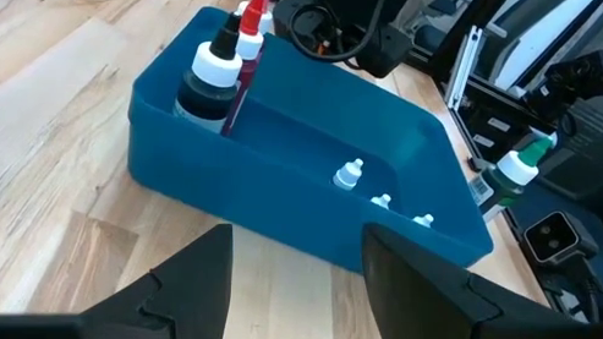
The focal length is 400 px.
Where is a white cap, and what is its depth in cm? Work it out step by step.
Location: (217, 71)
Opposite edges: (195, 56), (237, 76)
Span in pixels = √((237 - 195)² + (76 - 56)²) = 47 px
Real span ≈ 2.7 cm
Depth = focal length · real span / span in pixels = 400 · 2.7 / 47 = 23.0 cm
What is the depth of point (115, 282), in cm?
21.3
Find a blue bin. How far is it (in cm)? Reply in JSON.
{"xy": [319, 119], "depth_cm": 41.2}
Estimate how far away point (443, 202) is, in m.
0.326
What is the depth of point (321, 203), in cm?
24.9
